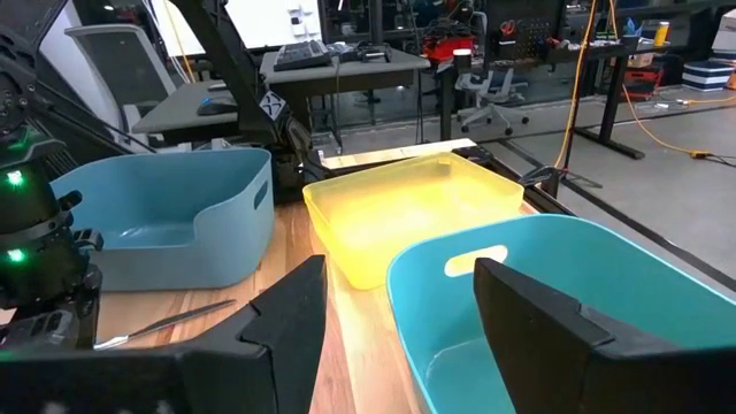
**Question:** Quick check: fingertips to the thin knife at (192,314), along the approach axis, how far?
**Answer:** 0.251 meters

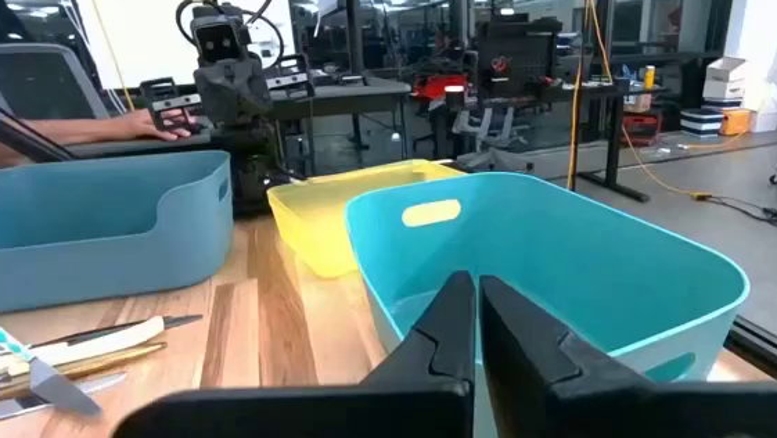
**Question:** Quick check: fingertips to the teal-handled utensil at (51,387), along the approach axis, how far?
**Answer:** 0.170 meters

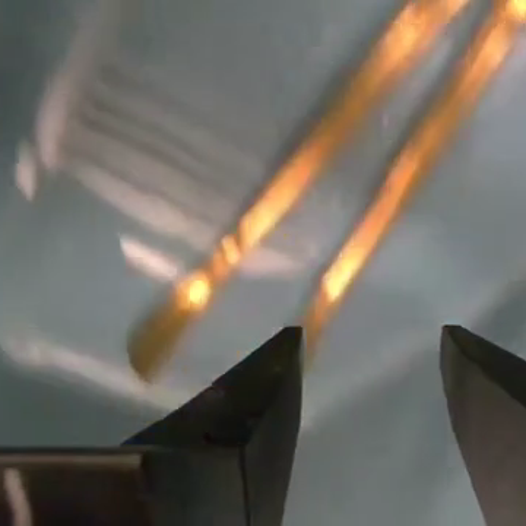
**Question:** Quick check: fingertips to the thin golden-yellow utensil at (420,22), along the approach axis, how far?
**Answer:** 0.034 meters

